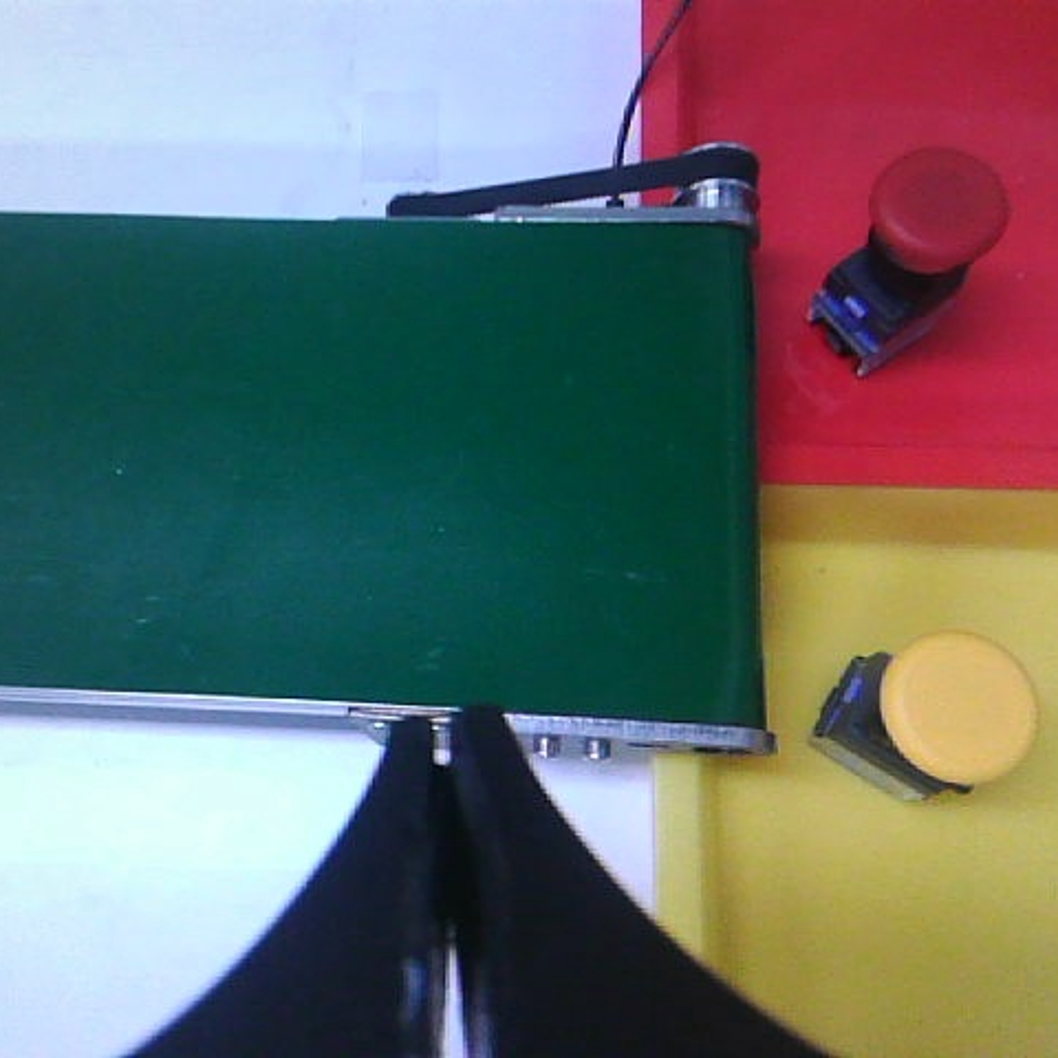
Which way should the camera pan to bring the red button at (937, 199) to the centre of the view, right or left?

right

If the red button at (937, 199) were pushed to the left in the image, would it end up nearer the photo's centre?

yes

